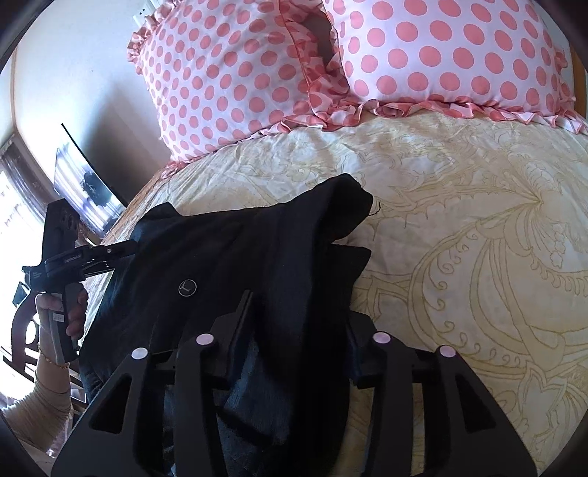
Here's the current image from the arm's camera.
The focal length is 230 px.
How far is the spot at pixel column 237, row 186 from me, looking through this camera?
around 283 mm

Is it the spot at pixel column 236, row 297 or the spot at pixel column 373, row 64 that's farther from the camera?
the spot at pixel column 373, row 64

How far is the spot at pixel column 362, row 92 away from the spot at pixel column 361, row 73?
around 30 mm

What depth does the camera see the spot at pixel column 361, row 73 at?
around 245 mm

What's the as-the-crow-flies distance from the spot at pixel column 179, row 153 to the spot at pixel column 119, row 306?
around 430 mm

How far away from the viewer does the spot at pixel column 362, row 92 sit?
around 267 mm

